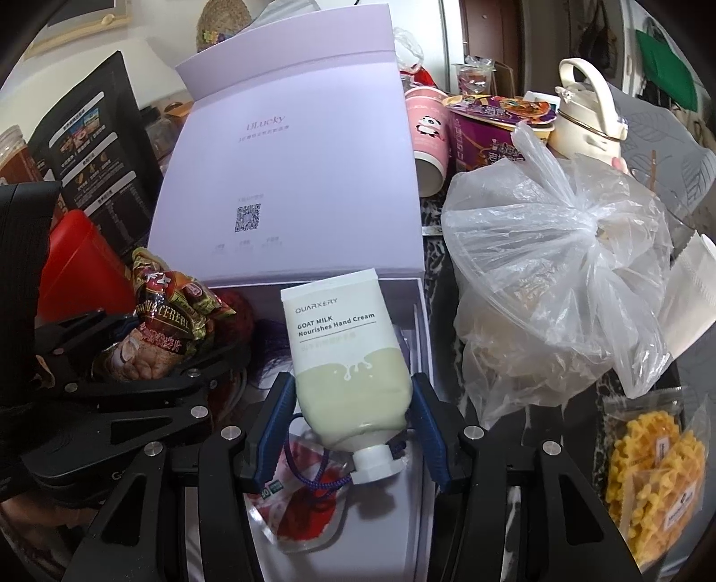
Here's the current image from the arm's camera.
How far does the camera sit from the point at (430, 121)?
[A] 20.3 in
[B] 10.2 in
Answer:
[B]
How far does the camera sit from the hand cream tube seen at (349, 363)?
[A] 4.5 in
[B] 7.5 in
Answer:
[A]
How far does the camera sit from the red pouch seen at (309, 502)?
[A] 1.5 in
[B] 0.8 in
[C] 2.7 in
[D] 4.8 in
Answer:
[D]
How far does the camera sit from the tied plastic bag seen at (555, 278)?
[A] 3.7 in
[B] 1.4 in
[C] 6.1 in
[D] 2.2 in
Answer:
[A]
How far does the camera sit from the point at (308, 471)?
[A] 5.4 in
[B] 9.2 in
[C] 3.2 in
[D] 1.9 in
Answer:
[A]
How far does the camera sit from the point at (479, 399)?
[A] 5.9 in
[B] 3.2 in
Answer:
[A]
